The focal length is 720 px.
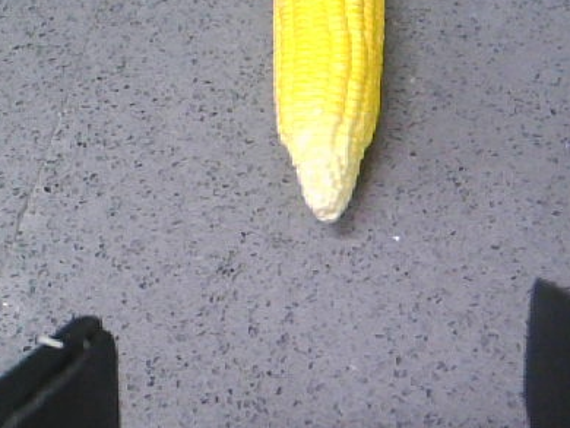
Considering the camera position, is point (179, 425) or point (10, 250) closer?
point (179, 425)

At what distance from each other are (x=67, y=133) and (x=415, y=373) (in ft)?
0.576

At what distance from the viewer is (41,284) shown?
10.91 inches

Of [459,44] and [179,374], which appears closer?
[179,374]

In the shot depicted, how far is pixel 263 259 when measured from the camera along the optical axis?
28.0cm

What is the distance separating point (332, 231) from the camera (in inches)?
11.23

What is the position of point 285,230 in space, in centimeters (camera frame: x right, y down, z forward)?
(0.0, 0.6, 28.6)

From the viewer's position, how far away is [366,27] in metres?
0.288

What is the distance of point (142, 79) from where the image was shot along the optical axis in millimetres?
328

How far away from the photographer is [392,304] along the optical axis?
0.269 m

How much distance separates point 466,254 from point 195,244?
10.6 cm

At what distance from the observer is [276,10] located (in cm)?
30.3

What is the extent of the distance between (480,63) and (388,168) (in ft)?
0.247

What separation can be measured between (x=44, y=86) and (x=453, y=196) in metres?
0.187

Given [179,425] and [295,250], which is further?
[295,250]

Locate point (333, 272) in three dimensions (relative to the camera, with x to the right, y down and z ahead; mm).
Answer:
(19, 22, 276)

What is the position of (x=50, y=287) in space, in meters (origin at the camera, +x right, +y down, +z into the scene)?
(-0.087, 0.027, 0.276)

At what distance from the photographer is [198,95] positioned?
1.057 feet

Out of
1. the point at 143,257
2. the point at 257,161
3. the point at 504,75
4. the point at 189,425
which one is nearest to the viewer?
the point at 189,425

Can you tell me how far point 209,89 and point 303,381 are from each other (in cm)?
14.0

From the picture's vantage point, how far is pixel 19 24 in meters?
0.347

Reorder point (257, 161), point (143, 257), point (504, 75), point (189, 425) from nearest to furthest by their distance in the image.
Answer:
point (189, 425)
point (143, 257)
point (257, 161)
point (504, 75)

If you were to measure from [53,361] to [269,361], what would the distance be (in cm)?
16.6
